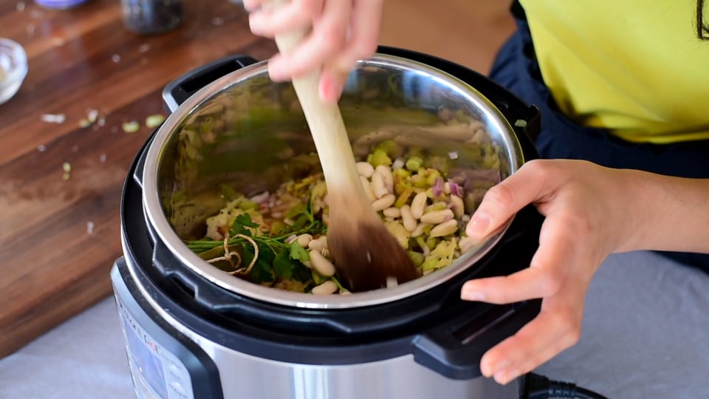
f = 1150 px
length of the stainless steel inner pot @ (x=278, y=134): 257 millimeters
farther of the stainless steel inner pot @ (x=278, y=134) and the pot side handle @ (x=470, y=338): the stainless steel inner pot
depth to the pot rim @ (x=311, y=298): 620 millimeters
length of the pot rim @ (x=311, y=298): 215 millimeters
